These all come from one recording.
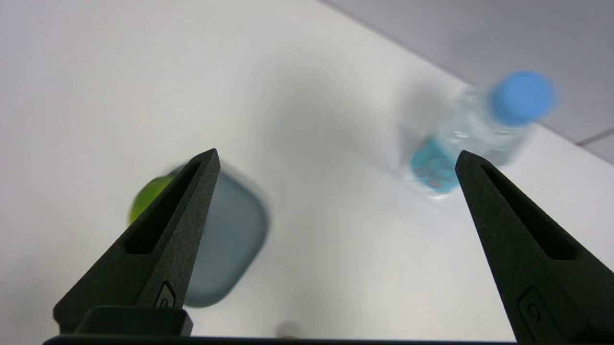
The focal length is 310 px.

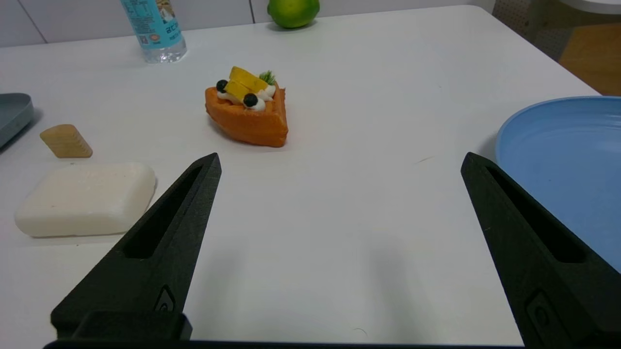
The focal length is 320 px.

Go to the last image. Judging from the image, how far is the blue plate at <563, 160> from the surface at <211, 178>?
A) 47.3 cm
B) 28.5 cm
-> B
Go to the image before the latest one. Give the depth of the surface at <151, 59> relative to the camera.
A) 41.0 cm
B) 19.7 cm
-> A
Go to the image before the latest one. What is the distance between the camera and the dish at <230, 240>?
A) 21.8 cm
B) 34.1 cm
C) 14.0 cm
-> B
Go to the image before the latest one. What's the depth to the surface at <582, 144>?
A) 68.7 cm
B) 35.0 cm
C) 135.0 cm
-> B
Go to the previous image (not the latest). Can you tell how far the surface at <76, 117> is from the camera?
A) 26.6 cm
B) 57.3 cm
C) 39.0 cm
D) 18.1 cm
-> C
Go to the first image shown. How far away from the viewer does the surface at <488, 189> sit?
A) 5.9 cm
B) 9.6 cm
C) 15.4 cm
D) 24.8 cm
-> B
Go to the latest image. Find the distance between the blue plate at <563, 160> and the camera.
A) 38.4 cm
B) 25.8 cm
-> B
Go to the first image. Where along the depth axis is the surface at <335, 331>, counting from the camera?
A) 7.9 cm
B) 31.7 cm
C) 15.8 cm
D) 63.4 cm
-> B
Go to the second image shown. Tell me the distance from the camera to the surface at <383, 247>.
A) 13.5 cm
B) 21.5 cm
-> B
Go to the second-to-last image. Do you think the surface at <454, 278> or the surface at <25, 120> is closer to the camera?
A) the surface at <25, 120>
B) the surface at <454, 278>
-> B
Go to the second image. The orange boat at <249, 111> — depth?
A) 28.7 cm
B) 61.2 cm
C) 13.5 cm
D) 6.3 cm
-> A
